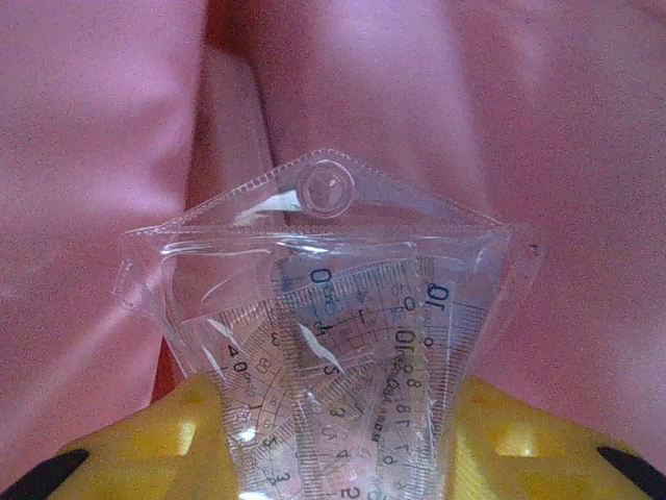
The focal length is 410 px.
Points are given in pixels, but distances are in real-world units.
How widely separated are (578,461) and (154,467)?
0.202 ft

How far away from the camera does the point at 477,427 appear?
6.9 cm

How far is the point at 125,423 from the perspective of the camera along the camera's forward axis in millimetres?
71

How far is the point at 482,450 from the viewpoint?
62mm

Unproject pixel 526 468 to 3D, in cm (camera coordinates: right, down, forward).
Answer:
(2.7, 3.1, 5.8)

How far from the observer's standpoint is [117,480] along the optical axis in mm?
58

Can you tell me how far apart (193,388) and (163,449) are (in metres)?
0.015

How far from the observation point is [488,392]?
82 mm

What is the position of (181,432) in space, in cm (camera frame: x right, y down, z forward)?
(-2.7, 3.2, 7.1)

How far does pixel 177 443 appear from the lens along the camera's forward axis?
0.236ft

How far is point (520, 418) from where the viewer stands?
0.234ft

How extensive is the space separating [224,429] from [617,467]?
0.061 m

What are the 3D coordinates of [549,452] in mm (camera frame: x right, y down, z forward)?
(35, 32, 66)

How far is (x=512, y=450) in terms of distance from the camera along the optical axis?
72mm

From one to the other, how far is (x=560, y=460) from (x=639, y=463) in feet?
0.037

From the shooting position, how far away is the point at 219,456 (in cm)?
6.5
